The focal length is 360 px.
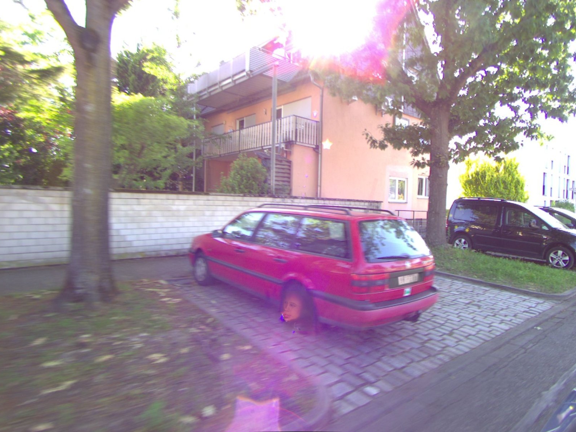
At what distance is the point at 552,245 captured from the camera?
9845 millimetres

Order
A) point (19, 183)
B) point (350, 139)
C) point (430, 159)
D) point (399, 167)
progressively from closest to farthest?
point (19, 183) → point (430, 159) → point (350, 139) → point (399, 167)

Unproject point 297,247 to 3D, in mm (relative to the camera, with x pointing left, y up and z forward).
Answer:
(-122, -373, 4368)

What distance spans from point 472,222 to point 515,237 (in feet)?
4.31

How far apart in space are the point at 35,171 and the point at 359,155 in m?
14.9

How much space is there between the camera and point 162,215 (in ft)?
26.7

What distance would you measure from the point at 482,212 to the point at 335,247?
9.33 meters

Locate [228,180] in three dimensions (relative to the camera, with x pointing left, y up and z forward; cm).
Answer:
(212, 123, 1284)

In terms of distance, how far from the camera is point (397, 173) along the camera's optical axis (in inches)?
742

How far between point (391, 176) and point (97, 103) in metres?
16.3

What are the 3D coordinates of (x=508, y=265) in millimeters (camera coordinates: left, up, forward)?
(-5059, -1102, 8074)

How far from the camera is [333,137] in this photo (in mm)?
15624

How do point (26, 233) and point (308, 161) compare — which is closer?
point (26, 233)

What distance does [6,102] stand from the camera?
7884 millimetres

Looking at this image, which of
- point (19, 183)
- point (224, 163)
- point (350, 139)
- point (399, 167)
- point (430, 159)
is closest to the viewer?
point (19, 183)

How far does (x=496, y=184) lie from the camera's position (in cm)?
2106

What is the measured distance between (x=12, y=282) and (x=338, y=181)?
12.5m

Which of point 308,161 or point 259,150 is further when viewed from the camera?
point 259,150

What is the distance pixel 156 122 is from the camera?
7643mm

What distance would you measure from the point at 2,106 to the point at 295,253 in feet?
25.1

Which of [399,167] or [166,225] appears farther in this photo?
[399,167]

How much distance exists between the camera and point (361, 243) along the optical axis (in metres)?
3.74

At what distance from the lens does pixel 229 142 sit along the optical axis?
18.2 metres
